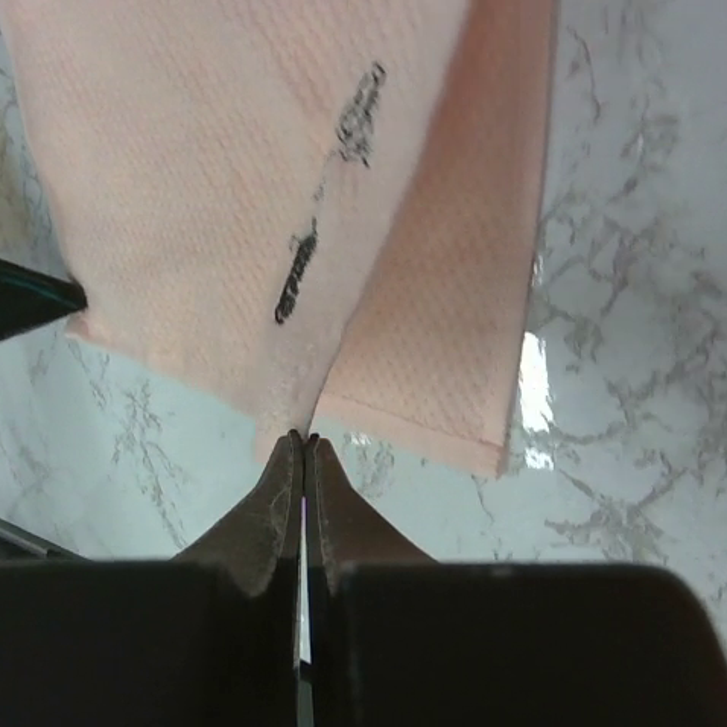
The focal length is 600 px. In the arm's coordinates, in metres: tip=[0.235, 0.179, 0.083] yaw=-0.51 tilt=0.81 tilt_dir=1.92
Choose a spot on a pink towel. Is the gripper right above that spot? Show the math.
Pink towel: at (291, 183)
Spot straight below the gripper: (437, 367)
Error right in the image: about -0.060 m
Error up in the image: about 0.057 m
Image right, in the arm's axes = (cos(yaw), sin(yaw)) = (cos(-0.51), sin(-0.51)) = (0.873, -0.488)
Image up, in the arm's axes = (-sin(yaw), cos(yaw)) = (0.488, 0.873)
Move = error right * image right + error up * image up = -0.060 * (0.873, -0.488) + 0.057 * (0.488, 0.873) = (-0.025, 0.079) m
Target = tip + move = (0.235, 0.179) + (-0.025, 0.079) = (0.210, 0.258) m
Length of the move = sqrt((-0.025)^2 + 0.079^2) = 0.083 m
Lined up (within 0.02 m)? 0.083 >= 0.02, so no
